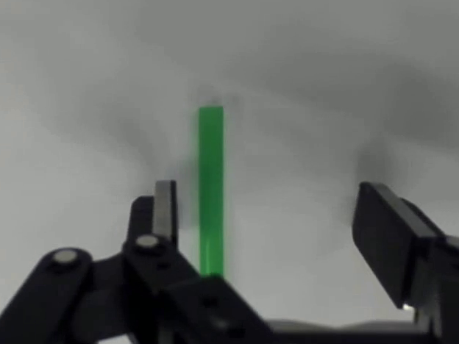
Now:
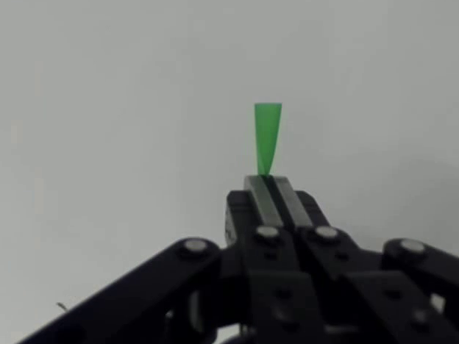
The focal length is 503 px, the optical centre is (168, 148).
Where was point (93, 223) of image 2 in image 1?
[163, 102]
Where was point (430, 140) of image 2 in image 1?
out of view
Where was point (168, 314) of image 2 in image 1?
on the gripper
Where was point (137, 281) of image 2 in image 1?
on the gripper
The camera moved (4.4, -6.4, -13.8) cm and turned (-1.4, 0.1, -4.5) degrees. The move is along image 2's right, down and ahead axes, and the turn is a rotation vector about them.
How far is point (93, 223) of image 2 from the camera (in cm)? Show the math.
Same point in image 1: (163, 102)
Lens distortion: small
With the camera's turn undone = (163, 102) rotated by (1.4, -0.1, 4.5) degrees = (166, 89)
Disparity in y = 89 − 223 = -134 px
Pixels from centre = 89 − 148 = -59 px
Depth = (focal length × move down − pixels from centre × move ahead) ÷ disparity = (503 × (-6.4) − (-59) × (-13.8)) ÷ (-134) = (-3219.2 − 814.2) ÷ (-134) = -4033.4 ÷ (-134) = 30.1 cm
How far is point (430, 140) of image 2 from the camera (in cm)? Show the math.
Same point in image 1: out of view, so can't triangulate
Depth by eye ≈ 29.0 cm
